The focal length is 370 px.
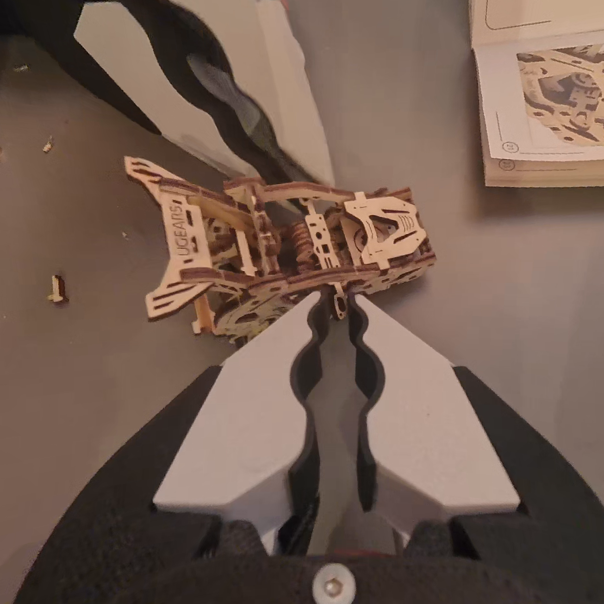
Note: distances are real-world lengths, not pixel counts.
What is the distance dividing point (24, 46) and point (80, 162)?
0.110 meters

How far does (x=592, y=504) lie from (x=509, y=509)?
1.5 cm

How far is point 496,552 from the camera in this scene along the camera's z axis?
5.1 cm

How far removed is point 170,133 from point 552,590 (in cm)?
17.8

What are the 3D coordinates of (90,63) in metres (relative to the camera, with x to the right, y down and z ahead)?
(-0.077, -0.088, 0.157)

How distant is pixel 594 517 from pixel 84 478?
20.4 cm

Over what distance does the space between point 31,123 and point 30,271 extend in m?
0.100

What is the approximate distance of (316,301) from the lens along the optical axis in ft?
0.408

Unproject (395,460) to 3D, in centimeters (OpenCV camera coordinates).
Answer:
(1.8, 3.1, 6.7)

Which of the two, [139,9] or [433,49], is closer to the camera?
[139,9]

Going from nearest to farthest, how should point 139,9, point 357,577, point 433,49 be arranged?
point 357,577
point 139,9
point 433,49

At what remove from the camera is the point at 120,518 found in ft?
0.202

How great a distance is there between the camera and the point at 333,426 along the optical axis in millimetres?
158

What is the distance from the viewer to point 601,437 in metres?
0.128

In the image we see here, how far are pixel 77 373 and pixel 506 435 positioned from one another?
202 millimetres

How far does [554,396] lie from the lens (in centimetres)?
13.7

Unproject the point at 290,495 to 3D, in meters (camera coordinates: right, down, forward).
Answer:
(-0.002, 0.037, 0.068)

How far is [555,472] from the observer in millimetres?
62

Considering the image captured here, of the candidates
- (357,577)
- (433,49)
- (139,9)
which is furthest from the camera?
(433,49)

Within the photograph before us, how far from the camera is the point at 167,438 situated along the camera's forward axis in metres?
0.076

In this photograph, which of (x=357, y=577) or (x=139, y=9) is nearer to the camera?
(x=357, y=577)

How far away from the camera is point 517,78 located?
0.535ft
